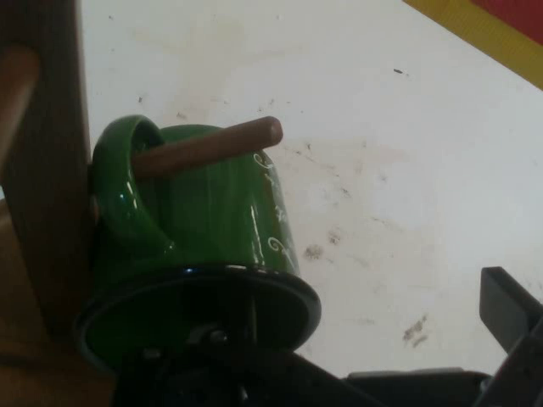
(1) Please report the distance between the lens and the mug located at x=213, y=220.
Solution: about 17.4 centimetres
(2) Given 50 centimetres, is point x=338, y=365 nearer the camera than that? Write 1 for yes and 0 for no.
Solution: 1
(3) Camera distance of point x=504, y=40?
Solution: about 74.4 centimetres
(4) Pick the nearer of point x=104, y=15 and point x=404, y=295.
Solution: point x=404, y=295
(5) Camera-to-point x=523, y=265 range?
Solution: about 37.7 centimetres
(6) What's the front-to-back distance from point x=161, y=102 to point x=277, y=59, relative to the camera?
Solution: about 5.6 centimetres
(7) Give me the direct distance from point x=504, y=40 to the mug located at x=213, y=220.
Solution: about 71.2 centimetres
